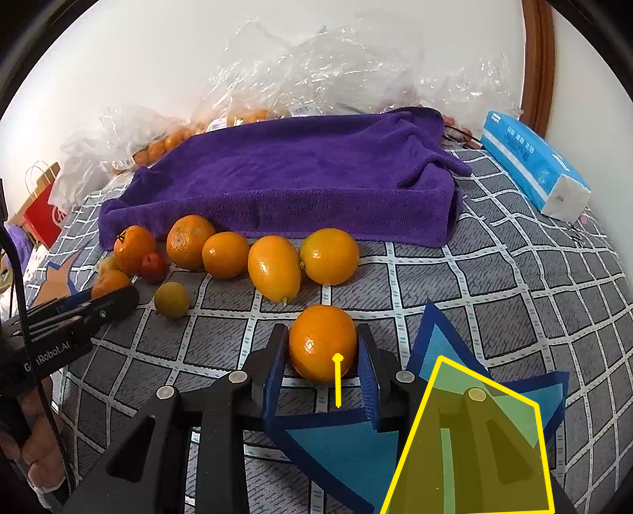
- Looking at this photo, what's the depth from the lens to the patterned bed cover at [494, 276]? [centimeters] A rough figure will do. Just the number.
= 13
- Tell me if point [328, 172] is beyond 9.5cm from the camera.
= Yes
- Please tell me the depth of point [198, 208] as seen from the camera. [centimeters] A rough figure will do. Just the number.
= 17
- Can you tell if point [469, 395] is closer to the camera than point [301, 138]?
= Yes
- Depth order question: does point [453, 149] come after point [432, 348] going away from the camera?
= Yes
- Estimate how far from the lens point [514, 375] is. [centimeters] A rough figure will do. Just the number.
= 9
